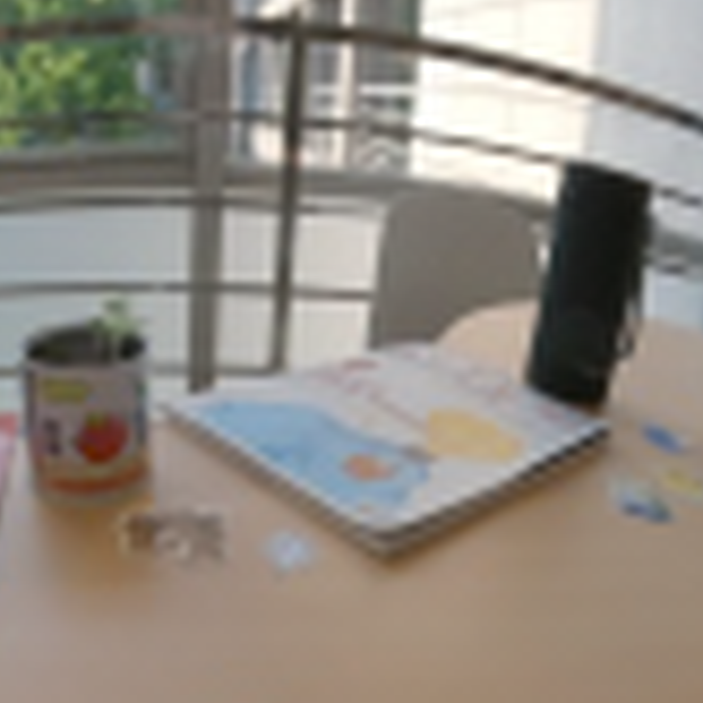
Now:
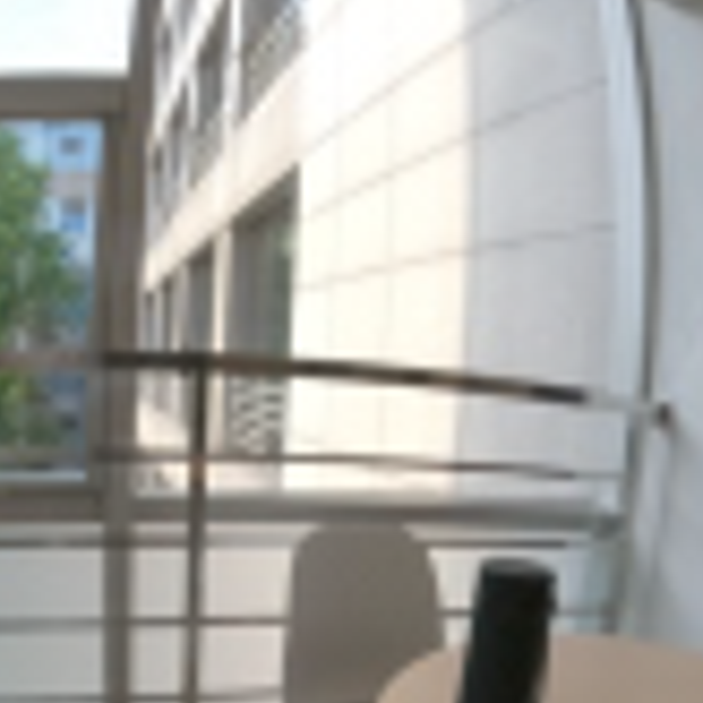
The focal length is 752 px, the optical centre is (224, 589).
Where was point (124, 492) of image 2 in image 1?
[215, 159]
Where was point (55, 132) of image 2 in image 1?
out of view
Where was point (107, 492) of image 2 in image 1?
[197, 158]
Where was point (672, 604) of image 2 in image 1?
out of view
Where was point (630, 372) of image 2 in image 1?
out of view
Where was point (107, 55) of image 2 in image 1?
out of view
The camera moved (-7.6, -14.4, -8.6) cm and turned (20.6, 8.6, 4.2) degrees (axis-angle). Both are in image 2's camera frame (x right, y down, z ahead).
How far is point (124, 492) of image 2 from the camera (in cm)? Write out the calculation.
In image 1: (215, 159)
Lens distortion: too large to triangulate
Depth by eye ~ 182.2 cm
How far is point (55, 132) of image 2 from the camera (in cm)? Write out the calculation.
In image 1: out of view, so can't triangulate
Depth by eye ~ 155.9 cm
